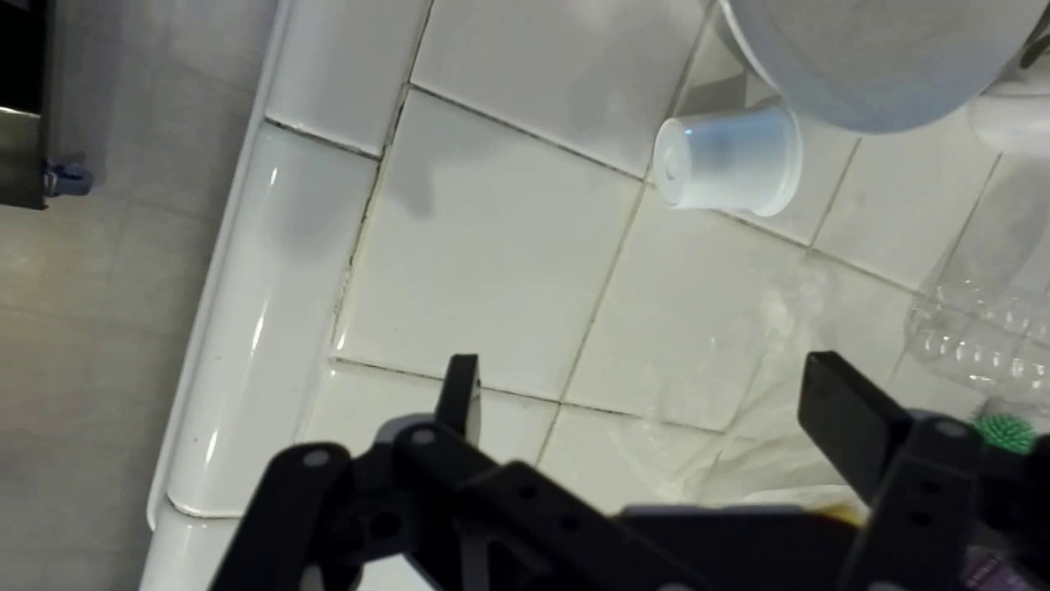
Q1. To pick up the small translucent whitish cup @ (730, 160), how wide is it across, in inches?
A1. 1.6 inches

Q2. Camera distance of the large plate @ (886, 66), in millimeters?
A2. 266 millimeters

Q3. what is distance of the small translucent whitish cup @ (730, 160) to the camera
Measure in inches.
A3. 9.3 inches

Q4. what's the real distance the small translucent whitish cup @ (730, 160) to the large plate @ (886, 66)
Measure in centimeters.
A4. 9.7 centimeters

